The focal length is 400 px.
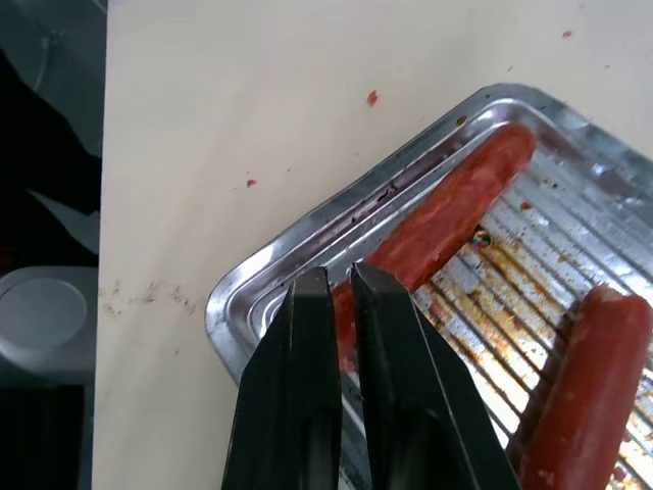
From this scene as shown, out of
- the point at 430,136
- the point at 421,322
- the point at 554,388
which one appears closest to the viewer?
the point at 421,322

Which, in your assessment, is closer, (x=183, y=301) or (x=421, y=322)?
(x=421, y=322)

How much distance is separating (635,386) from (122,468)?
5.71 inches

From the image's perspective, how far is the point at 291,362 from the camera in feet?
0.203

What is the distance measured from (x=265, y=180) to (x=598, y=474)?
13.6cm

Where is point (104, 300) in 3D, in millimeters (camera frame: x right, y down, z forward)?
(-79, 21, 146)

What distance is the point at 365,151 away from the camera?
15.8 cm

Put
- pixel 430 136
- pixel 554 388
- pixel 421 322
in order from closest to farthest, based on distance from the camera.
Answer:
pixel 421 322
pixel 554 388
pixel 430 136

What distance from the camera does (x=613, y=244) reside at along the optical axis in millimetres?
126

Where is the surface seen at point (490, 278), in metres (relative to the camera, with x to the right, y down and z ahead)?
(0.056, 0.012, 0.132)

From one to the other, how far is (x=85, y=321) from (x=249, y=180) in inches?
8.21

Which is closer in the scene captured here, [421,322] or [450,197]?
[421,322]

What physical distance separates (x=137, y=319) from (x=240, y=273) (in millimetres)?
43

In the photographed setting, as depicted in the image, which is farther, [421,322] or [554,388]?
[554,388]

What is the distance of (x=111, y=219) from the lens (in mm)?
162

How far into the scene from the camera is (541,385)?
0.120 meters

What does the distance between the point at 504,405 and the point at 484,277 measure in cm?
4.0

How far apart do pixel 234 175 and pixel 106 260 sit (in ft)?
0.194

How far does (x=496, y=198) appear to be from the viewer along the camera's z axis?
132 millimetres

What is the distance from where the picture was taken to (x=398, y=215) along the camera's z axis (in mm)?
146

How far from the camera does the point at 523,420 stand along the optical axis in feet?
0.388

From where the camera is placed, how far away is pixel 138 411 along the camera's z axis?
0.125 meters

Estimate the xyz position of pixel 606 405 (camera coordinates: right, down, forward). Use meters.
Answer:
(0.074, 0.042, 0.102)
